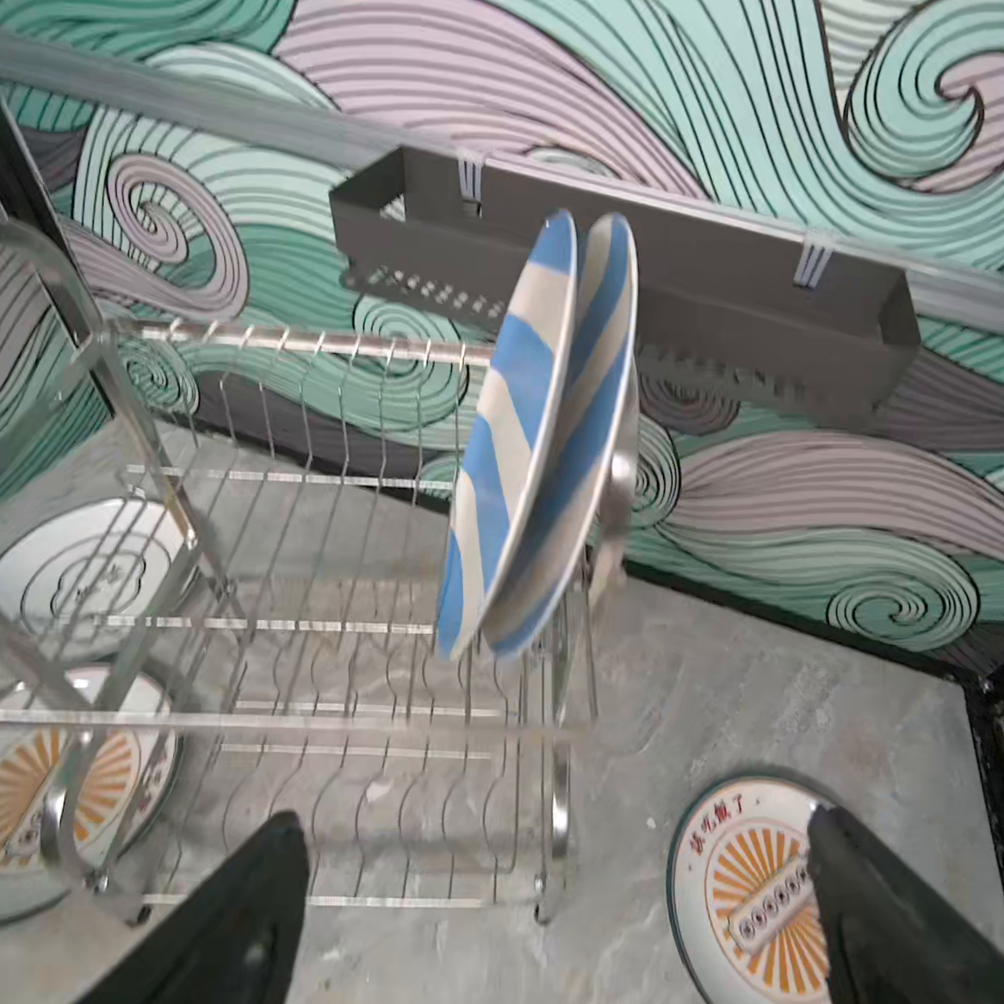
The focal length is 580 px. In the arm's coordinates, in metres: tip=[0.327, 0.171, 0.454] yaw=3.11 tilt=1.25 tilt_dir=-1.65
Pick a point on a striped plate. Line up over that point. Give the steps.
Striped plate: at (603, 338)
Where the gripper would land: below the image
Offset right in the image ≈ 0.024 m
Offset up in the image ≈ 0.176 m
Image right, in the arm's axes = (cos(yaw), sin(yaw)) = (cos(3.11), sin(3.11)) = (-1.000, 0.032)
Image up, in the arm's axes = (-sin(yaw), cos(yaw)) = (-0.032, -1.000)
Move = offset right × image right + offset up × image up = 0.024 × (-1.000, 0.032) + 0.176 × (-0.032, -1.000) = (-0.030, -0.175) m
Target = tip + move = (0.327, 0.171) + (-0.030, -0.175) = (0.297, -0.004) m
Distance to move = √((-0.030)² + (-0.175)²) = 0.178 m
Lined up already (within 0.02 m)? 0.178 ≥ 0.02, so no
